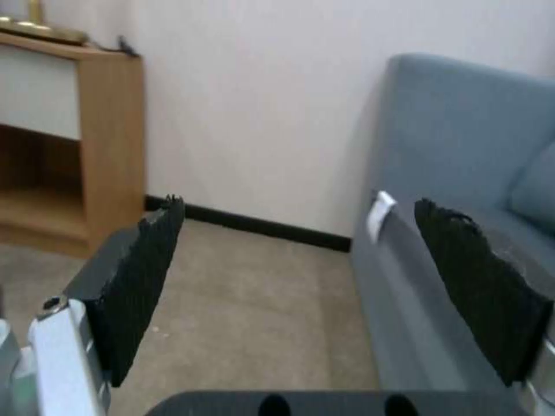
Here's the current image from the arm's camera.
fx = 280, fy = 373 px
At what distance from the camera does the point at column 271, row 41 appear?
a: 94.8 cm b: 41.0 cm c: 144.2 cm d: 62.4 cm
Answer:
a
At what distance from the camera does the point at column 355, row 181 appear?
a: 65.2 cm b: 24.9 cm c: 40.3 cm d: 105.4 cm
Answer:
d
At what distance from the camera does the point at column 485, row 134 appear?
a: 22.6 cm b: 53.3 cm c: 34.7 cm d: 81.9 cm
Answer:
d
